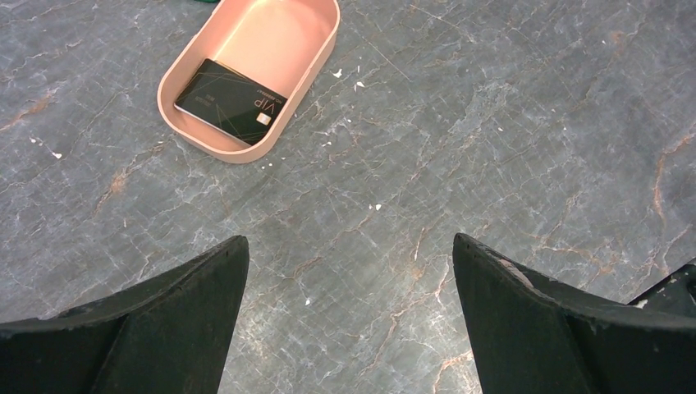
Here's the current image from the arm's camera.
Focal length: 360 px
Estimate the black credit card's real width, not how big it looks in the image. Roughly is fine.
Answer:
Looks like 6 centimetres.
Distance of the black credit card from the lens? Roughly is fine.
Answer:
Roughly 32 centimetres.
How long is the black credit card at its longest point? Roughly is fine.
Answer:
8 centimetres or so.
